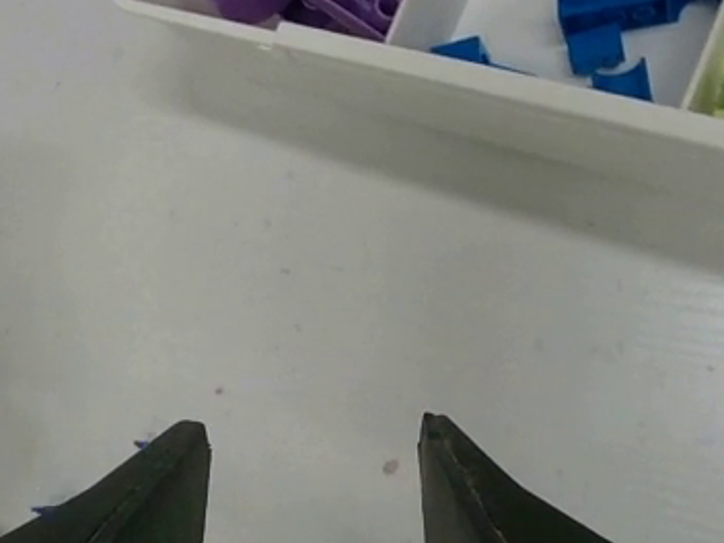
**Question:** how far is the spot at pixel 7,523 from the spot at pixel 430,274 in real life
Use inches.
**Answer:** 7.8 inches

**Question:** how far is the spot at pixel 79,25 from the spot at pixel 402,424 in real life
Use inches.
**Answer:** 9.1 inches

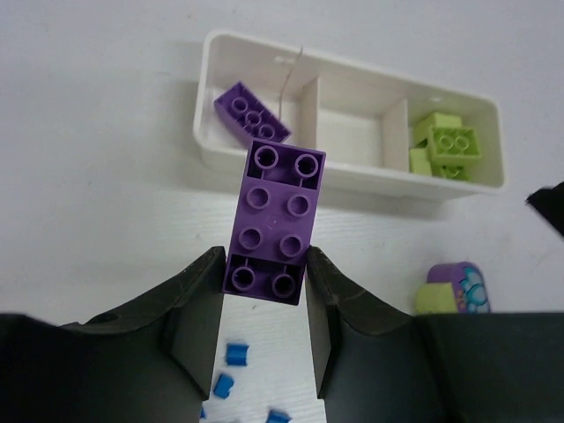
**Question:** how far is the spot at pixel 320,47 from the spot at pixel 444,77 in real life
Use inches.
**Answer:** 6.1 inches

**Question:** how far is the spot at pixel 338,48 from the spot at pixel 69,272 in real life
Use inches.
**Answer:** 12.7 inches

